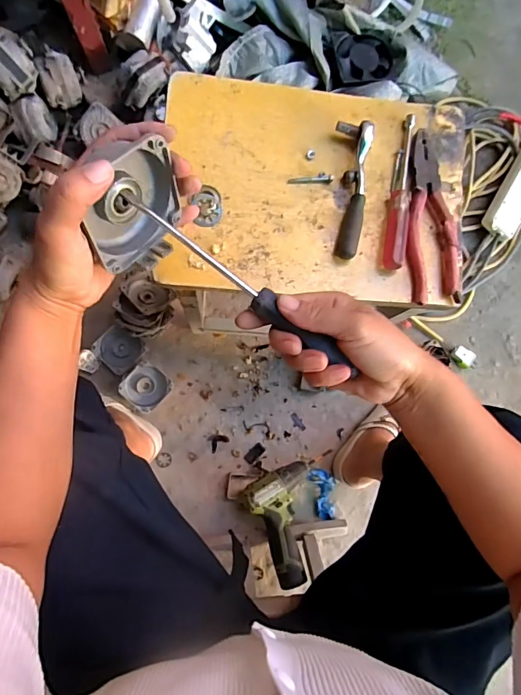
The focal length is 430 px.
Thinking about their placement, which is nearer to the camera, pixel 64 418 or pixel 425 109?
pixel 64 418

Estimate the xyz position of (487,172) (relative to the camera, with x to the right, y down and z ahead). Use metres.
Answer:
(0.513, -0.395, 0.956)

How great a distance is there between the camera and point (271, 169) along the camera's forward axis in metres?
0.462

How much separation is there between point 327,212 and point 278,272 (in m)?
0.088

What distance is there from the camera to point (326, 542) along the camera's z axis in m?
0.873

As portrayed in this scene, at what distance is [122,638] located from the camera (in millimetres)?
430

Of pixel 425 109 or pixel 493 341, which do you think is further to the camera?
pixel 493 341

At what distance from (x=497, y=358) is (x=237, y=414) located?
1.931ft

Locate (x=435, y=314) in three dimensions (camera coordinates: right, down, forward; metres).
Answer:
(0.389, -0.072, 0.946)

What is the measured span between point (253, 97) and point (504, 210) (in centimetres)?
68.9

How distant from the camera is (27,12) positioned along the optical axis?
2.636ft

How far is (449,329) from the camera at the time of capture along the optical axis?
3.101 feet

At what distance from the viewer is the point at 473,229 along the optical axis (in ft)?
3.114

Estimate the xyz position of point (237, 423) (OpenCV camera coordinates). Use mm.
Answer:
(-46, 155, 870)

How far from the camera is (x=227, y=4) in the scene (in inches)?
33.17

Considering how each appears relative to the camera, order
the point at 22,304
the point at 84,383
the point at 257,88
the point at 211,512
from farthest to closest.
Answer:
the point at 211,512
the point at 84,383
the point at 257,88
the point at 22,304

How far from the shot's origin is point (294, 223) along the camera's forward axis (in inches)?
18.10

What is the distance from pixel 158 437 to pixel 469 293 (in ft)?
2.420

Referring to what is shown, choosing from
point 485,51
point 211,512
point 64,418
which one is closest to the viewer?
point 64,418

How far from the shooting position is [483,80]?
1.036m

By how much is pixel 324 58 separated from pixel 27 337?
0.835 m

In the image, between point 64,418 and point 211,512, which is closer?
point 64,418

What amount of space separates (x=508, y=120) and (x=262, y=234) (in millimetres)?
837
